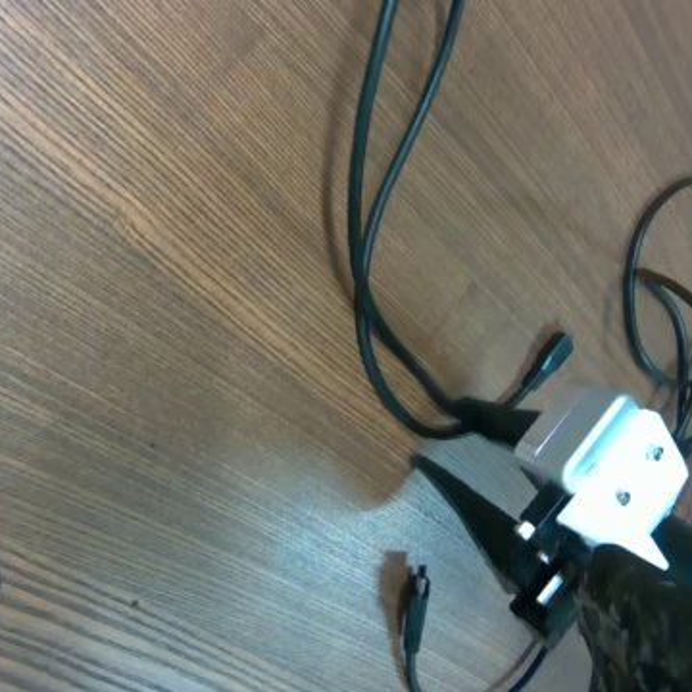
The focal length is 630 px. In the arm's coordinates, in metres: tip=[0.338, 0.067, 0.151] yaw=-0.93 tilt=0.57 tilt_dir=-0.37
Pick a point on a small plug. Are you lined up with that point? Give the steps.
Small plug: at (418, 583)
Going straight down, the gripper lands at: (81, 369)
Offset right in the image ~ 0.180 m
Offset up in the image ~ -0.142 m
Image right, in the arm's axes = (cos(yaw), sin(yaw)) = (cos(-0.93), sin(-0.93)) = (0.598, -0.802)
Image up, in the arm's axes = (-sin(yaw), cos(yaw)) = (0.802, 0.598)
Move = offset right * image right + offset up * image up = 0.180 * (0.598, -0.802) + (-0.142) * (0.802, 0.598) = (-0.006, -0.229) m
New position = tip + move = (0.338, 0.067) + (-0.006, -0.229) = (0.332, -0.162) m
Distance to move = sqrt((-0.006)**2 + (-0.229)**2) = 0.229 m
Lined up (within 0.02 m)? 0.229 >= 0.02, so no
